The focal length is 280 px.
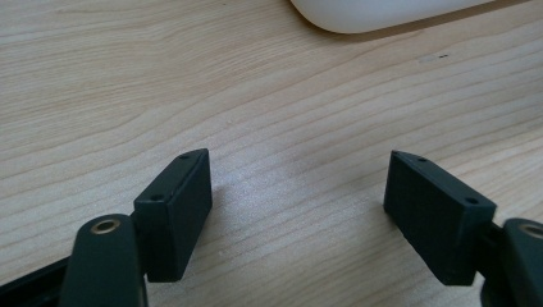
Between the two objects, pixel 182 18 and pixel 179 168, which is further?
pixel 182 18

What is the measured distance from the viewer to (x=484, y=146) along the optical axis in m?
0.12

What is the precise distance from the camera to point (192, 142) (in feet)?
0.40

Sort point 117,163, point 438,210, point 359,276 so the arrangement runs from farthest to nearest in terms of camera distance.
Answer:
1. point 117,163
2. point 359,276
3. point 438,210

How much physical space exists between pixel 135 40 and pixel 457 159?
17.0 cm

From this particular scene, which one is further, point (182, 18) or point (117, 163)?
point (182, 18)

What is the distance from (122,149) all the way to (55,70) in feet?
0.21

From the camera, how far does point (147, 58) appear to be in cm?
14.5

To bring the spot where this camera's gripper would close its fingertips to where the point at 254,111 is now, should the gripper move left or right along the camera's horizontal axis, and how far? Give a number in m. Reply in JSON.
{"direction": "left", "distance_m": 0.018}

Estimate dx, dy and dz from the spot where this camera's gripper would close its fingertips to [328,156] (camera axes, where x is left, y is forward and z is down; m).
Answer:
(-0.014, 0.004, -0.006)

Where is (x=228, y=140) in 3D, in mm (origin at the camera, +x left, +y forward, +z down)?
(19, 122, -6)

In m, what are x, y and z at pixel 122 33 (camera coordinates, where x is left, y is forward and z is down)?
(0.083, 0.154, -0.067)

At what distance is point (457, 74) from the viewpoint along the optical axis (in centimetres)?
14.0

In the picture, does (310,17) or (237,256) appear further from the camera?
(310,17)

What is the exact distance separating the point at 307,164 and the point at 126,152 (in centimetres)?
7.8

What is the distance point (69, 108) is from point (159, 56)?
0.05 meters

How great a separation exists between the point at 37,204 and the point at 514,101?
0.700 ft

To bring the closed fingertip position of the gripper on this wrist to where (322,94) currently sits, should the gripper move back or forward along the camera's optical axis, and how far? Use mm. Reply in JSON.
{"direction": "forward", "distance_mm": 20}

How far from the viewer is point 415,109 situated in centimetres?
13.0

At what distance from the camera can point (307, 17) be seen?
14.5cm

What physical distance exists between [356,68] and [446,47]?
53 mm

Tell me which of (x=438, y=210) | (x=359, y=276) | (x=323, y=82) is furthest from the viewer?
(x=323, y=82)

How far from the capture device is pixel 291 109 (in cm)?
12.9

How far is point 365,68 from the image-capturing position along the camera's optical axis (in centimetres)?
14.2

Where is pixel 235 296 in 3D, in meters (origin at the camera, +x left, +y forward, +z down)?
(0.012, 0.093, 0.048)

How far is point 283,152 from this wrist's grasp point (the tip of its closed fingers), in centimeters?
1.0

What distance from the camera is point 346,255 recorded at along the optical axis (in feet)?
0.32
